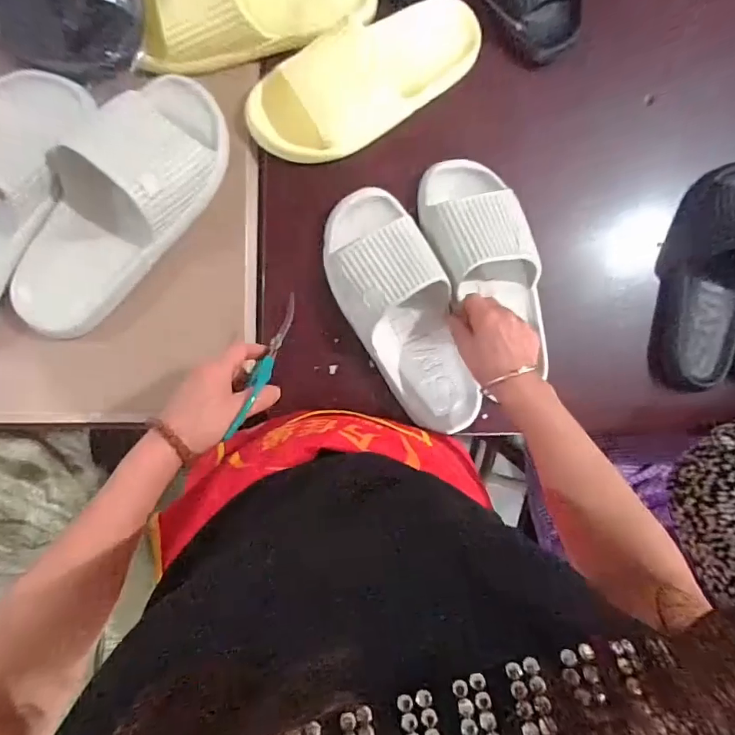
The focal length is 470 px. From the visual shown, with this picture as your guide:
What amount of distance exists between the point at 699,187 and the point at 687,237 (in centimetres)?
6.7

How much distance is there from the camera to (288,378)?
0.52m

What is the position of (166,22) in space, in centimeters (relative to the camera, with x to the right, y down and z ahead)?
(-19.1, -32.8, 44.9)

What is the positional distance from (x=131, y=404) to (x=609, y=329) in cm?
104.7

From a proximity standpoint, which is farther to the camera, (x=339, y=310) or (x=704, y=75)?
(x=704, y=75)

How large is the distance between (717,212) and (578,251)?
644 millimetres

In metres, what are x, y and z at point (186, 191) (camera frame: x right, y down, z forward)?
(-0.178, -0.173, 0.464)

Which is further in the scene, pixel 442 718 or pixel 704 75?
pixel 704 75

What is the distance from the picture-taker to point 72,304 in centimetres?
45.5

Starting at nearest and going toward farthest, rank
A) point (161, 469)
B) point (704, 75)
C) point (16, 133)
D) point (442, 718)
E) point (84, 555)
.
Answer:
point (442, 718) → point (84, 555) → point (161, 469) → point (16, 133) → point (704, 75)

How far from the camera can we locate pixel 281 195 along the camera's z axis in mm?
512

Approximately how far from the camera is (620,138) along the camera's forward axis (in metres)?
1.00

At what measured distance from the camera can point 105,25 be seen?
0.45 m

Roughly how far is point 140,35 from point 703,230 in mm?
643

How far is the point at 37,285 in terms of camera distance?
0.44m

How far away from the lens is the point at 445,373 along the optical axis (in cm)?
52.3

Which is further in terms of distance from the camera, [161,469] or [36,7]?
[36,7]

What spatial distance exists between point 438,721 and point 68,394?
1.590ft

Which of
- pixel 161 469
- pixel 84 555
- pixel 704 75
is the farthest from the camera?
pixel 704 75

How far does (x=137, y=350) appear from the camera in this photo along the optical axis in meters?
0.49

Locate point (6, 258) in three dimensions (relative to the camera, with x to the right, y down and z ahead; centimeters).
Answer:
(-34.1, -10.3, 44.7)

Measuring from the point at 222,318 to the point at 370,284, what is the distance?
0.17m

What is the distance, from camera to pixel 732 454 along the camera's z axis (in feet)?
1.69
